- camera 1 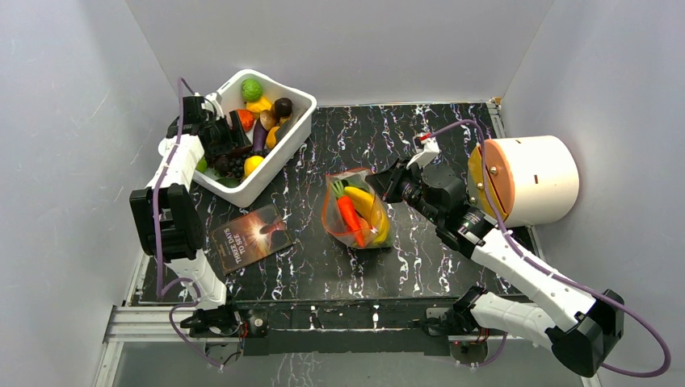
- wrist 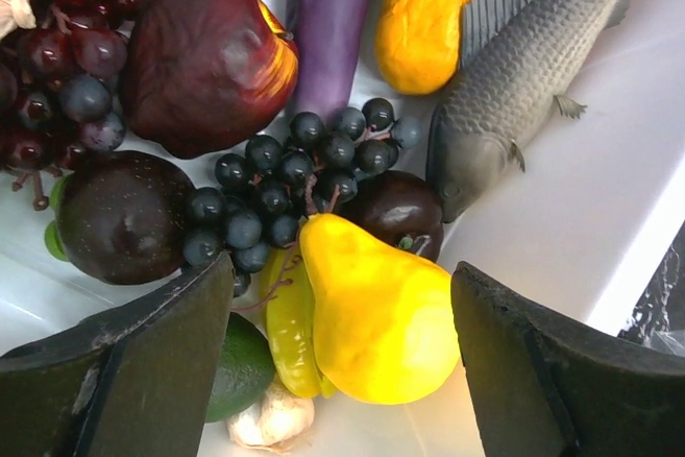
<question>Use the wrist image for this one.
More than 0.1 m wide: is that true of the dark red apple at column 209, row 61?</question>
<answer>nope</answer>
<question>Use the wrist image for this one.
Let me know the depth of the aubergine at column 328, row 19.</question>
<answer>It's roughly 0.231 m from the lens.</answer>
